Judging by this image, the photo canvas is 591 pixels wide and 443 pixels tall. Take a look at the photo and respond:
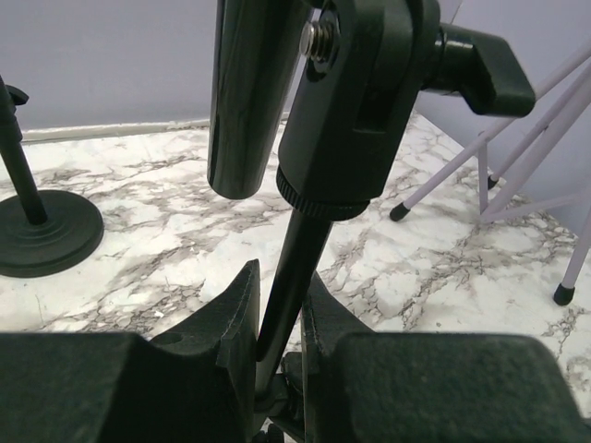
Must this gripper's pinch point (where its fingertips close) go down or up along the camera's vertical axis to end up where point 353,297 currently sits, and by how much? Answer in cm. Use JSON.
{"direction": "down", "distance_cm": 6.1}

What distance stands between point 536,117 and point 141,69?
2.123ft

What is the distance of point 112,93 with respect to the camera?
51.6 centimetres

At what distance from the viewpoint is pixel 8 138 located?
29.1 centimetres

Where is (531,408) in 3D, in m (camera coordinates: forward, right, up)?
(0.031, 0.020, -0.016)

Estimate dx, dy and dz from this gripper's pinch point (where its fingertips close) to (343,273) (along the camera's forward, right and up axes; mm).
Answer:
(278, 60, -37)

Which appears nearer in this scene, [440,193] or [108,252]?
[108,252]

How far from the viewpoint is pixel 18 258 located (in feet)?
1.093

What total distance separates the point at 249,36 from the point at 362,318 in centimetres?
34.4

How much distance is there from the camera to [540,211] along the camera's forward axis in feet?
2.048

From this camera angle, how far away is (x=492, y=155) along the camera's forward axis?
0.703 meters

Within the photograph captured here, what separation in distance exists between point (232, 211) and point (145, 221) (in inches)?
4.07

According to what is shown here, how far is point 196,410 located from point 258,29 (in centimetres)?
8.0

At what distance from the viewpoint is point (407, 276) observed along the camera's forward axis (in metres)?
0.447

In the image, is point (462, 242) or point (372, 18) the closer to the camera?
point (372, 18)

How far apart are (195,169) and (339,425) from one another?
1.658 feet

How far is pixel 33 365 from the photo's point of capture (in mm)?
32

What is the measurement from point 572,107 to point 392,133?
0.468 m

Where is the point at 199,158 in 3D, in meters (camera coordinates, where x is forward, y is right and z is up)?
(0.522, -0.144, 0.098)

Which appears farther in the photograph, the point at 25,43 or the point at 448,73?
the point at 25,43

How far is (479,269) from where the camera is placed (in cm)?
48.5

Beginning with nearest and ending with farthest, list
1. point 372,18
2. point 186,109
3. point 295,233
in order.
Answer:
1. point 372,18
2. point 295,233
3. point 186,109

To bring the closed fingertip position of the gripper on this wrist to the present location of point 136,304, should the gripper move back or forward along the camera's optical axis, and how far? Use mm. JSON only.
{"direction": "forward", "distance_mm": 195}

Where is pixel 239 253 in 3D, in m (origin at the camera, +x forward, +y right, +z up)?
(0.415, -0.067, -0.031)

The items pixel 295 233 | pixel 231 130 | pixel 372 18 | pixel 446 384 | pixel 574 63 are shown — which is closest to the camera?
pixel 446 384

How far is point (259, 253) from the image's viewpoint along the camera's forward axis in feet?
1.383

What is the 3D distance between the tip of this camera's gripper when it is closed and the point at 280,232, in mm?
305
